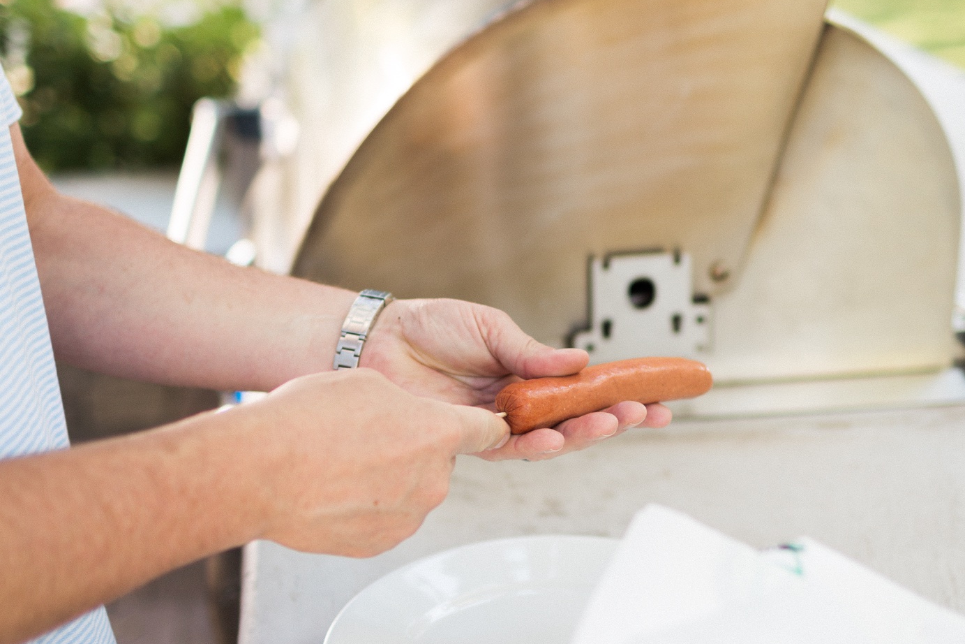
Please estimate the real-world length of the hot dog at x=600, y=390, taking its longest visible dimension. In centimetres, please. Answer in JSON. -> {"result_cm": 15.1}
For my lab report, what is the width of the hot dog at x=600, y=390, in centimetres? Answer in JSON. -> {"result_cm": 3.1}
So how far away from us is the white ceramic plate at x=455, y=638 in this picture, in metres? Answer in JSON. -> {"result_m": 1.034}
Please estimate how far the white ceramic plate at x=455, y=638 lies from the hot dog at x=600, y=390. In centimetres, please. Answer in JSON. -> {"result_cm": 20.2}
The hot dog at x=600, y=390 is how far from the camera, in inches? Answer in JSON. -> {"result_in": 43.3}
